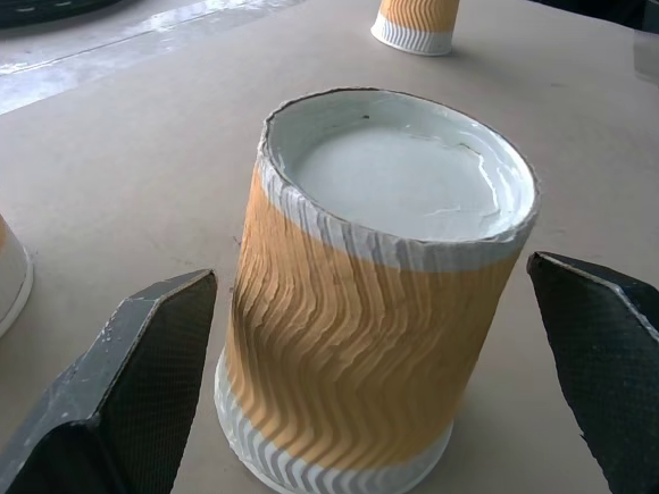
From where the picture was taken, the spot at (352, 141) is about 4 inches away.
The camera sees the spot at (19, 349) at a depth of 5 inches.
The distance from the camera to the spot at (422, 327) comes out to 3 inches.
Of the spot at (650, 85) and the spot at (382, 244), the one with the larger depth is the spot at (650, 85).
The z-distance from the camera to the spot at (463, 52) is 16 inches.
